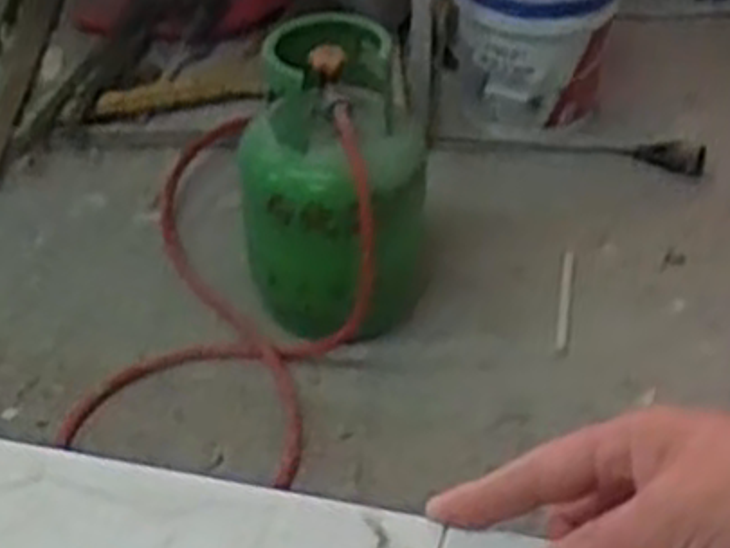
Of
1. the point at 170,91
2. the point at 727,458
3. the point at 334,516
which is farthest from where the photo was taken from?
the point at 170,91

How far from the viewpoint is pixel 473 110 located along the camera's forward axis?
2.423 m

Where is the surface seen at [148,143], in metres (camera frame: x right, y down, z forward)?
(-0.378, -0.227, 2.324)

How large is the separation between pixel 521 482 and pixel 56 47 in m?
2.162

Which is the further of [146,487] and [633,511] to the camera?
[146,487]

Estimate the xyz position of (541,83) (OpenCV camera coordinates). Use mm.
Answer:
(303, -325, 2296)

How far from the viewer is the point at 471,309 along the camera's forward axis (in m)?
2.016

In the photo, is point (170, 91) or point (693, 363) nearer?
point (693, 363)

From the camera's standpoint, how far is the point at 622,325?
2.033 m

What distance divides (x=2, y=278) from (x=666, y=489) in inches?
70.40

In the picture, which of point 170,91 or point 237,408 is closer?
point 237,408

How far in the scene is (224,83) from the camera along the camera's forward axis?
8.158ft

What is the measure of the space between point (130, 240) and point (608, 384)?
0.779 metres

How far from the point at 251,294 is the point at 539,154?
644mm

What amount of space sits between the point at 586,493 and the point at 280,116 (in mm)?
1325

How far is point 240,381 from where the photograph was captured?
184.9 cm

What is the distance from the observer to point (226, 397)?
5.975 feet

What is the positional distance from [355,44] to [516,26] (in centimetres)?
54.9

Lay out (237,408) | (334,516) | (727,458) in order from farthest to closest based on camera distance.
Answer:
(237,408)
(334,516)
(727,458)

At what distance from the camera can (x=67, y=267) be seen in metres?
2.112

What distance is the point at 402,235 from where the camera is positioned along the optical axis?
1.958 meters

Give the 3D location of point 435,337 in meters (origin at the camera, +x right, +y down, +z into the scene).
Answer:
(0.104, 0.095, 1.960)

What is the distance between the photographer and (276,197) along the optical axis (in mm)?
1858
